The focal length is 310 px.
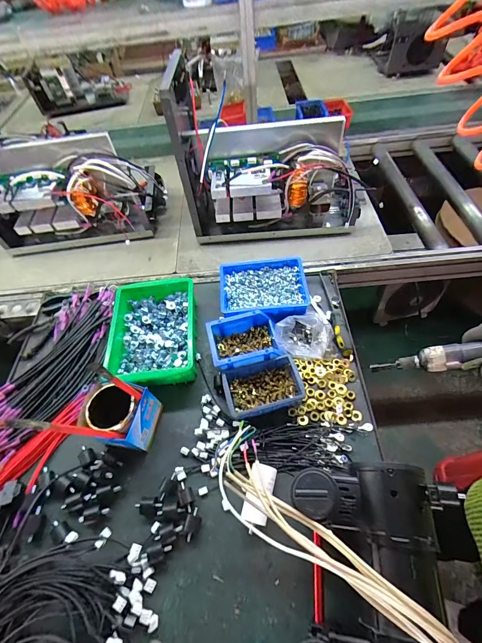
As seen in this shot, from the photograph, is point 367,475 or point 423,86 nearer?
point 367,475

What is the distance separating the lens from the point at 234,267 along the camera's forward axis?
0.743m

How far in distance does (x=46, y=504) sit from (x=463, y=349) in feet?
2.474

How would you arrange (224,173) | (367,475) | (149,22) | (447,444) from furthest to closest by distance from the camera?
(447,444), (149,22), (224,173), (367,475)

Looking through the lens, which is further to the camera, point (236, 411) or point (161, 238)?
point (161, 238)

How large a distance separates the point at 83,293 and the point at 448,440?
1400 millimetres

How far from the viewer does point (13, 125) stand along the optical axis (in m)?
1.528

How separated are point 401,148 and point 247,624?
1.430 meters

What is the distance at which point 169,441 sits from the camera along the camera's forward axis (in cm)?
58.6

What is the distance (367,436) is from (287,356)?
0.203 meters

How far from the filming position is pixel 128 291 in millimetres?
721

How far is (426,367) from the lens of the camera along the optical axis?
0.524m

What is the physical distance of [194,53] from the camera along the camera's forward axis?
1454 mm

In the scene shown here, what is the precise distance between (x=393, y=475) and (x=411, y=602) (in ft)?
0.446

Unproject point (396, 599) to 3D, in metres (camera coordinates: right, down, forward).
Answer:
(0.159, 0.285, 0.314)

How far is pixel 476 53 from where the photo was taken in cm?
113.6

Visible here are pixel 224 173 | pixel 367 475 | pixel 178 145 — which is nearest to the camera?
pixel 367 475

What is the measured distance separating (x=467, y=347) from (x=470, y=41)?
1245mm

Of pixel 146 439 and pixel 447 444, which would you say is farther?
pixel 447 444

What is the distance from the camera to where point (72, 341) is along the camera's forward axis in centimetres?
70.4

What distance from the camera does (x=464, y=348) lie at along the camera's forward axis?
50.6 centimetres

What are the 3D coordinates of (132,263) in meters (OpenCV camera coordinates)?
(-0.313, -0.167, 0.883)

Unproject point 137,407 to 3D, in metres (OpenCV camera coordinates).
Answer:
(-0.179, 0.149, 0.529)
